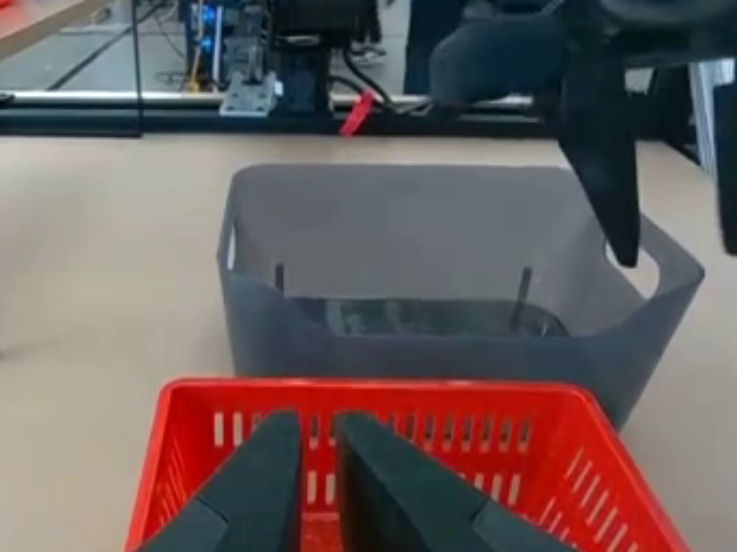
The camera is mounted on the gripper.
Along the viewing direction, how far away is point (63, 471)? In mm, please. Approximately 287mm.
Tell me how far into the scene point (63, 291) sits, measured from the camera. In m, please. Close to 0.42m.
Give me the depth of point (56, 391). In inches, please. Around 13in.
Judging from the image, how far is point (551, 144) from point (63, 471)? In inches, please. roughly 24in
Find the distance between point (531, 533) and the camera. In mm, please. Approximately 68mm.
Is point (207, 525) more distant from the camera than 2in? yes
